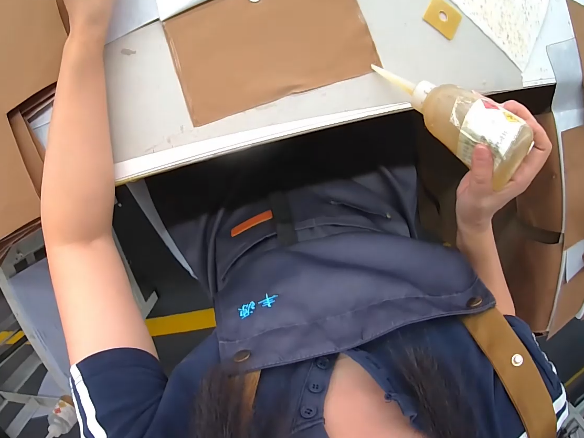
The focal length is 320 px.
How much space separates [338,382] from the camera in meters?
0.230

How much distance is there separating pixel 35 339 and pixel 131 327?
47.2cm

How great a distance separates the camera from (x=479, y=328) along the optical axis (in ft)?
0.744

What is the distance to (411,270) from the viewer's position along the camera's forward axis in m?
0.292

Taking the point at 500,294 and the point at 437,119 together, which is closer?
the point at 437,119

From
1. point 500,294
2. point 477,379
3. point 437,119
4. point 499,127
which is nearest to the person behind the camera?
point 477,379

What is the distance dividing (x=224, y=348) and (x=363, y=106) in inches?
10.38

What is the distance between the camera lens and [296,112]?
1.005 feet

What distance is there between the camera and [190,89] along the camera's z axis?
0.294m

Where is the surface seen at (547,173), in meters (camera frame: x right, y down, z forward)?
(0.429, -0.061, 0.409)

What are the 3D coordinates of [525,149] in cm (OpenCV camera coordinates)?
(19.0, -5.0, 20.6)

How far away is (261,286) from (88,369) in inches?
7.04

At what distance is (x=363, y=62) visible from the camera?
0.984ft

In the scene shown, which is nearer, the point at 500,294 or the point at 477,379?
the point at 477,379

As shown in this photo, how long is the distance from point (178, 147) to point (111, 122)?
0.084 m

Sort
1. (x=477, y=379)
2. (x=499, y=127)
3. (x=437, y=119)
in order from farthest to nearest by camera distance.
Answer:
(x=437, y=119) → (x=499, y=127) → (x=477, y=379)

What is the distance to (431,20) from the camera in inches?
11.35

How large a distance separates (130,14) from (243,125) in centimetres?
18.2

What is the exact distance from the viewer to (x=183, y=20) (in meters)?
0.274

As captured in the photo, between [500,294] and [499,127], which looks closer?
[499,127]

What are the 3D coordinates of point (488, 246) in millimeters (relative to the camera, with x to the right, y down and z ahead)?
(229, 36, 324)

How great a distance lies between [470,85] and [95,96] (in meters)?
0.411

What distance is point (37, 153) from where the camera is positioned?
0.907 feet
